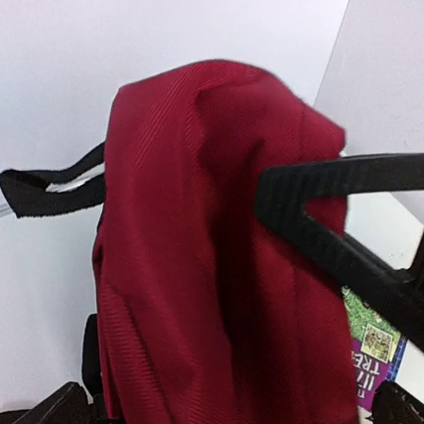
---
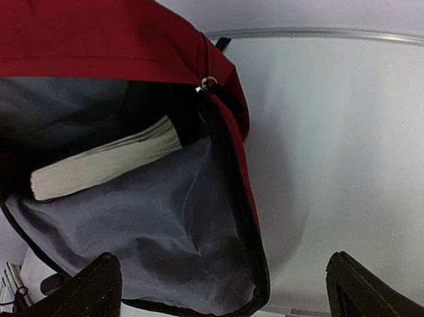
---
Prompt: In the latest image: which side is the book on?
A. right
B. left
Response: B

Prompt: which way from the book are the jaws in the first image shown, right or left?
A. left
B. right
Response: A

